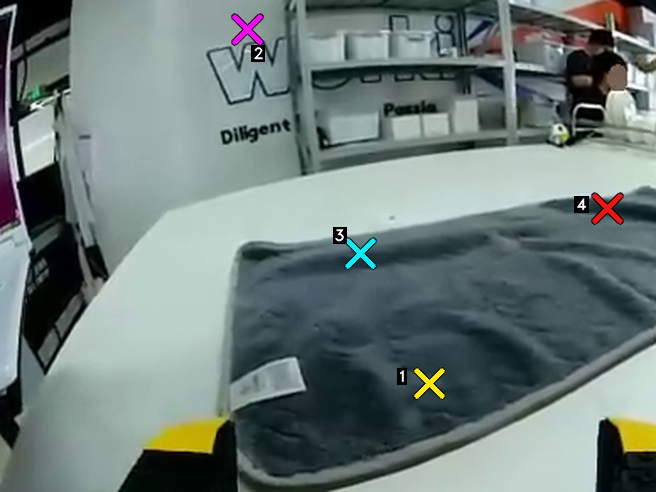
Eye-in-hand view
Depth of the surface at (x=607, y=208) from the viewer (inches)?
15.8
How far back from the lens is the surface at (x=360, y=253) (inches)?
15.3
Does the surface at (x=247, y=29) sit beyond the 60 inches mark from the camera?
yes
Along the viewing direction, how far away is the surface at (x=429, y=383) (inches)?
7.9
